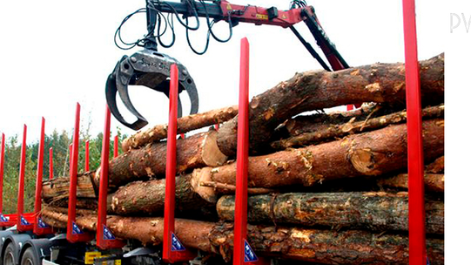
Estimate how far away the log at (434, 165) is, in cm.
256.8
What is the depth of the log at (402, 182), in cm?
255.1
